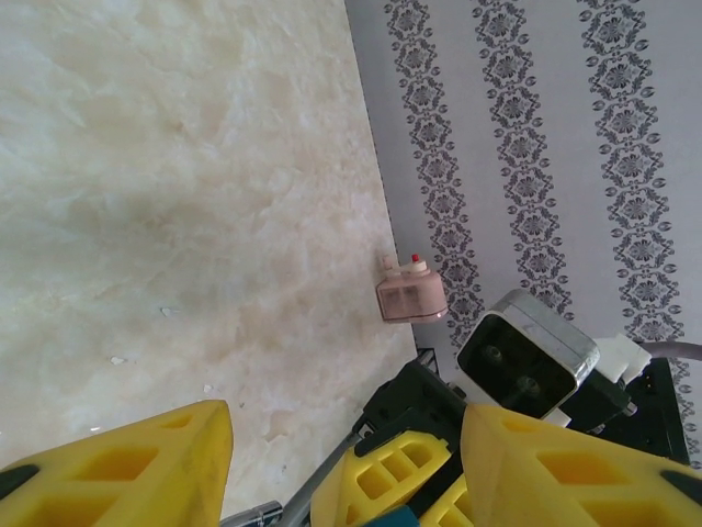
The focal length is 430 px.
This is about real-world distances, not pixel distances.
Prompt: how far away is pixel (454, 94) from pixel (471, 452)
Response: I get 67.9 cm.

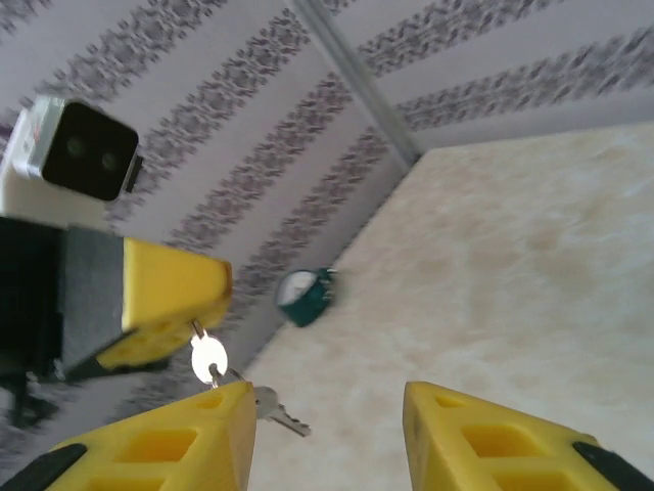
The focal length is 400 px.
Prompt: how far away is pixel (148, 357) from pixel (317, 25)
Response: I get 72.8 cm.

